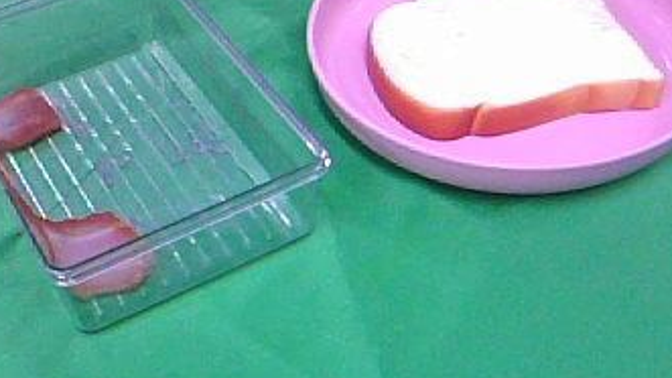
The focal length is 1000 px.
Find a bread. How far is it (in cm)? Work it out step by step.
Position in the image: (514, 49)
Endpoints: (369, 74), (623, 30)
Apparent span = √((623 − 369)² + (74 − 30)²) = 258 px
Actual span ≈ 13.2 cm
Depth = focal length × actual span / apparent span = 1000 × 13.2 / 258 = 51.2 cm
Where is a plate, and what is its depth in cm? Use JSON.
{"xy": [585, 149], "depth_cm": 49.8}
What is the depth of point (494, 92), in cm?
49.6
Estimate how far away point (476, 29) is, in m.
0.524
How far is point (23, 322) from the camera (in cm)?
45.2
